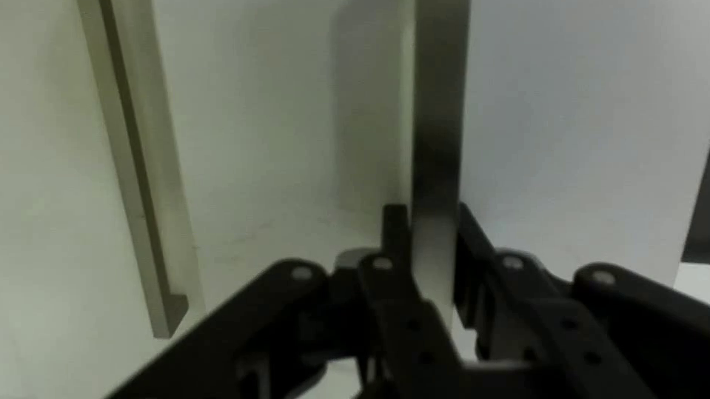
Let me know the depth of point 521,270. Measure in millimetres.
128
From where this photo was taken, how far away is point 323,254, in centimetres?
19.7
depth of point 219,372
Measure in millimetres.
91
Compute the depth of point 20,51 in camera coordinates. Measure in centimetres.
31.3
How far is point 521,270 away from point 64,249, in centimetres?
34.9
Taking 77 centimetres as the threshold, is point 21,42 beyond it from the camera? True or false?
False.
